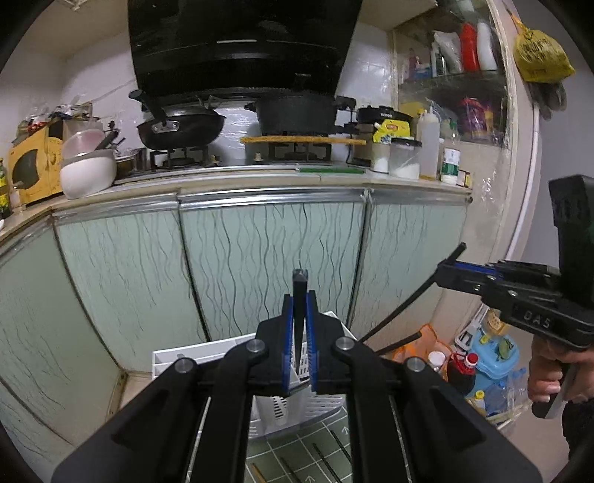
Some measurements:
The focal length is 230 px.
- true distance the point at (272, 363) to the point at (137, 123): 120.2 cm
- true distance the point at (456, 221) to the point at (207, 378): 82.7 cm
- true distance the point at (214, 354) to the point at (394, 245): 54.7 cm
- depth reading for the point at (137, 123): 77.3 cm
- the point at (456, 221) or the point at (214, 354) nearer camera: the point at (214, 354)
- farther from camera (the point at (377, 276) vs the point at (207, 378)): the point at (377, 276)
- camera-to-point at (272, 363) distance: 7.4 cm
